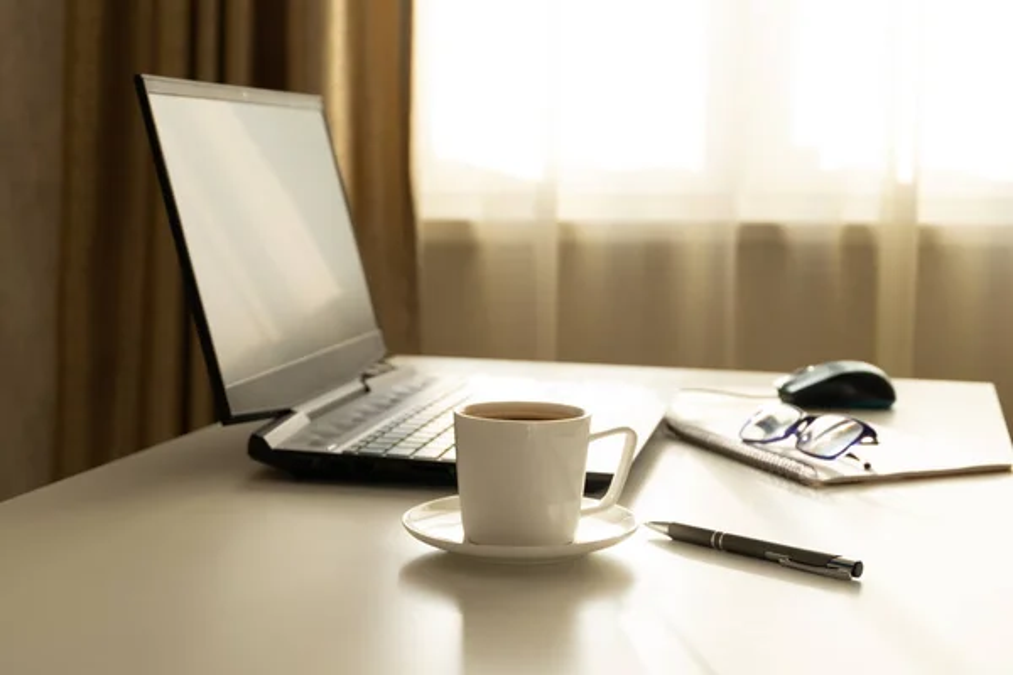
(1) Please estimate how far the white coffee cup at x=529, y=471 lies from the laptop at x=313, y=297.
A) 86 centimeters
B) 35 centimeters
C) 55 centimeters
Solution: C
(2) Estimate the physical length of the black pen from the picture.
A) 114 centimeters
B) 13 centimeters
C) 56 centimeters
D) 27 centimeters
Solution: B
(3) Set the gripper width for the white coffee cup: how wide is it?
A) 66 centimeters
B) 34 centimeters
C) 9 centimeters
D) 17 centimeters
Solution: C
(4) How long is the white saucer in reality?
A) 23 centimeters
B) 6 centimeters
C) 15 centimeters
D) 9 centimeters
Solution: C
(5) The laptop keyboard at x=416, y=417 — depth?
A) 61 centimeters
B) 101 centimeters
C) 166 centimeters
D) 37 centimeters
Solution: C
